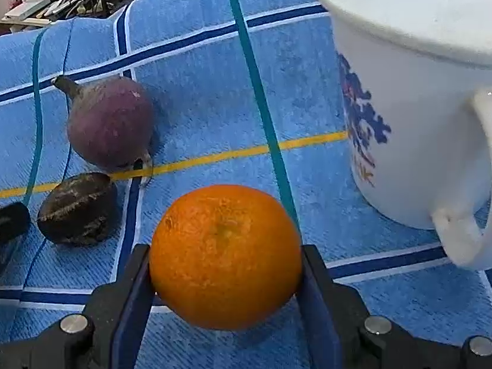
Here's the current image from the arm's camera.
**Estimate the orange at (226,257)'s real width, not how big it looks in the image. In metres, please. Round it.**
0.04 metres

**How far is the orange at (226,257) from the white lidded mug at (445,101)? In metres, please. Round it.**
0.08 metres

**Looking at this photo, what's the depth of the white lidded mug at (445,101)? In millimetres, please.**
89 millimetres

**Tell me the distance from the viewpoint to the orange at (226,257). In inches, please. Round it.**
4 inches

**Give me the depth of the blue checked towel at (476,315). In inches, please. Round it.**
4 inches

